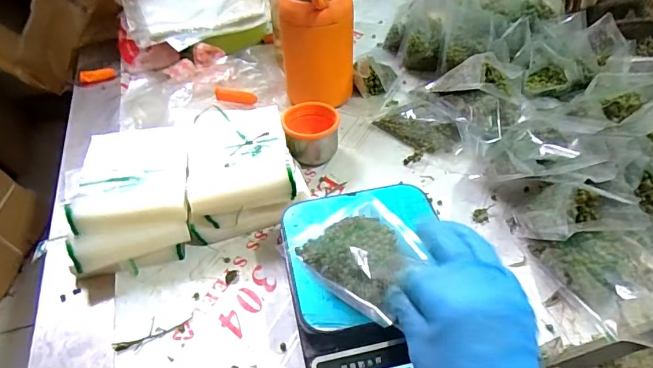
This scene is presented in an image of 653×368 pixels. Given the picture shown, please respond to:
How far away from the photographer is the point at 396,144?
0.60 metres

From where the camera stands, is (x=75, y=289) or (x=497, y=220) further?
(x=497, y=220)

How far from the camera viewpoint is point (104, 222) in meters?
0.46

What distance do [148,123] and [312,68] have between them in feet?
0.80

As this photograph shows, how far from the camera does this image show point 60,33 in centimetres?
82.0

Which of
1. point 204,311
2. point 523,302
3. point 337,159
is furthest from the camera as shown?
point 337,159

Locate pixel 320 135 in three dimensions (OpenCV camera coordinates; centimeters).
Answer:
(-0.7, -5.9, 56.1)

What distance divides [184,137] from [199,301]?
0.648 ft

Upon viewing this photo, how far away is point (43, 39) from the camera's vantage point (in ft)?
2.68

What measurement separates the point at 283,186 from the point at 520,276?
0.25 metres

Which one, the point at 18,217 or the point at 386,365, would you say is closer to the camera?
the point at 386,365

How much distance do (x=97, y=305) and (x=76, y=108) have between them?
1.219 ft

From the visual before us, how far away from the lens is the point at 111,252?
0.45 metres

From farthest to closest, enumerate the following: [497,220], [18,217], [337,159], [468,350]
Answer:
[18,217], [337,159], [497,220], [468,350]

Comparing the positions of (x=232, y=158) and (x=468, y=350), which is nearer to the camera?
(x=468, y=350)

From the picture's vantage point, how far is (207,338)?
413mm

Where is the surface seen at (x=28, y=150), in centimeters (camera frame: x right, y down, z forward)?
(-82.1, -9.4, 126.5)

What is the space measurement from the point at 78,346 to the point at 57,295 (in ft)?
0.21

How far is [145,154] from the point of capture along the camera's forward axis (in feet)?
1.72

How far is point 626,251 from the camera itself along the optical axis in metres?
0.41

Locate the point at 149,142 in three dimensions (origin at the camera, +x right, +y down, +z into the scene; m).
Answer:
(-0.204, -0.048, 0.529)

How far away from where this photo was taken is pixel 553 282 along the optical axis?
1.432 ft

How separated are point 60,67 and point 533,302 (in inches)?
33.33
